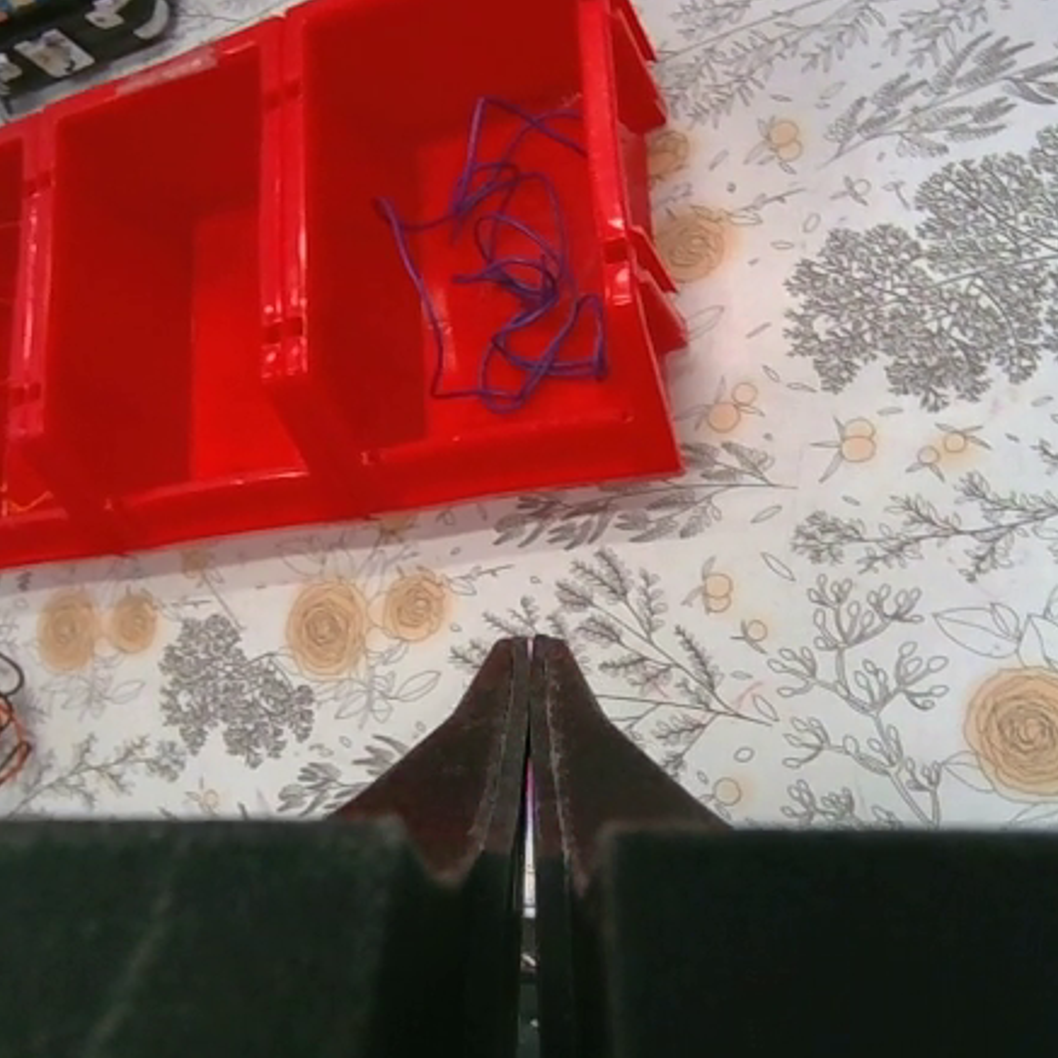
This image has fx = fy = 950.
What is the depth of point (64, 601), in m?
0.449
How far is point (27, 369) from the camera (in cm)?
36.3
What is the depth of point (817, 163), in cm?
33.6
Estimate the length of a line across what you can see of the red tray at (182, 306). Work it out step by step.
Physical size ≈ 17.7 cm
Opposite edges: (212, 47), (281, 524)
Size in the image = sqrt((281 - 212)^2 + (524 - 47)^2) = 482 px
